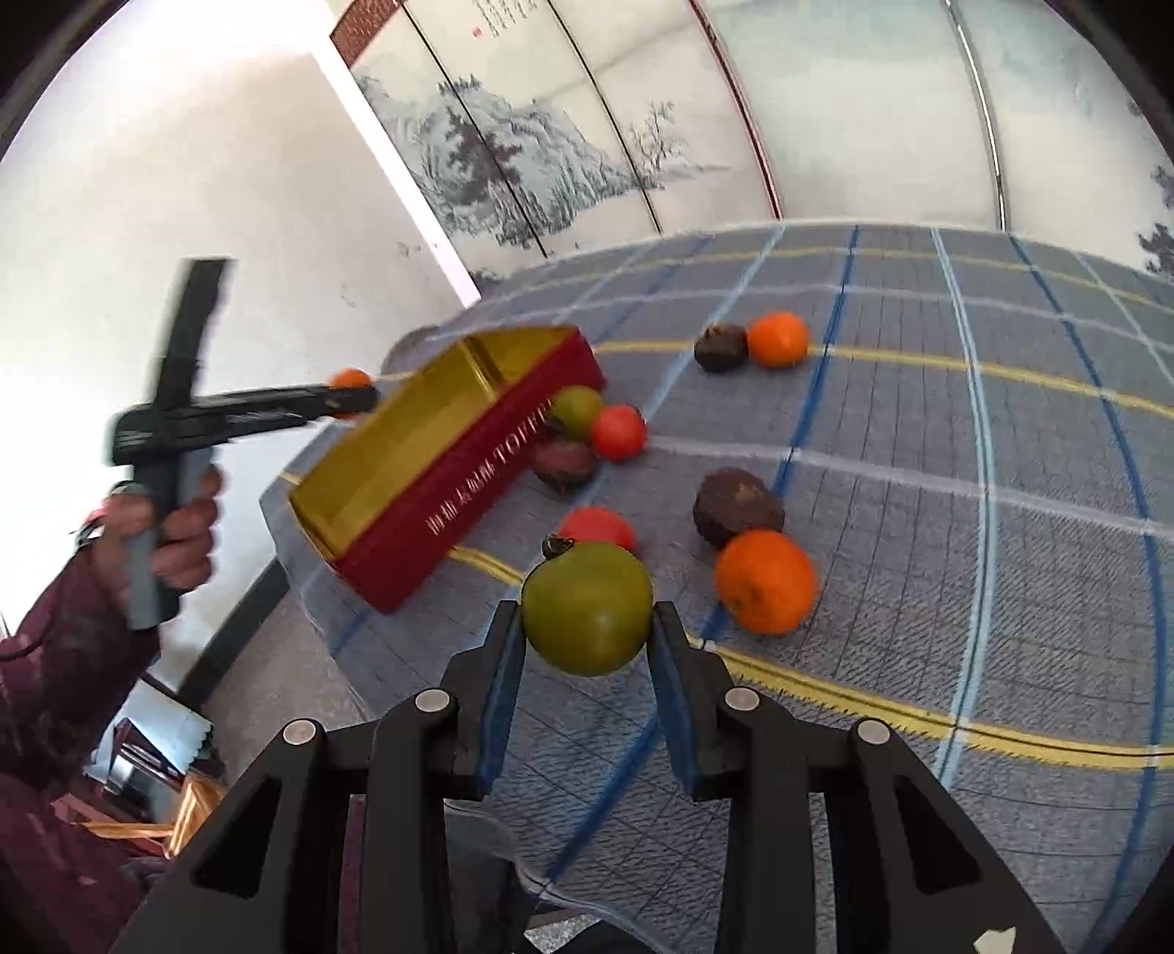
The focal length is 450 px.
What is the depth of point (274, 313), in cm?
132.9
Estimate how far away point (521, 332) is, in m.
0.361
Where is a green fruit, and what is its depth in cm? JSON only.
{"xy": [587, 607], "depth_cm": 10.1}
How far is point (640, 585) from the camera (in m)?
0.109
